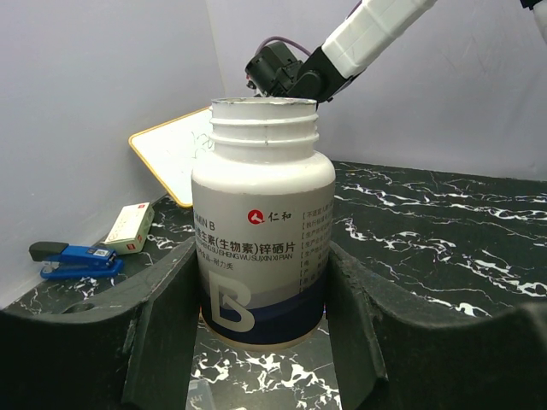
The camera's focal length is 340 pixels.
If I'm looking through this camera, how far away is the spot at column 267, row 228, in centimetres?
10.1

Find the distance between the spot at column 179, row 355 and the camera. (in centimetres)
10.8

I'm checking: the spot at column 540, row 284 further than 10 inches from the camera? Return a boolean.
true

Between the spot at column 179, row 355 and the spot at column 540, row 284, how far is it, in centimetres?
46.0

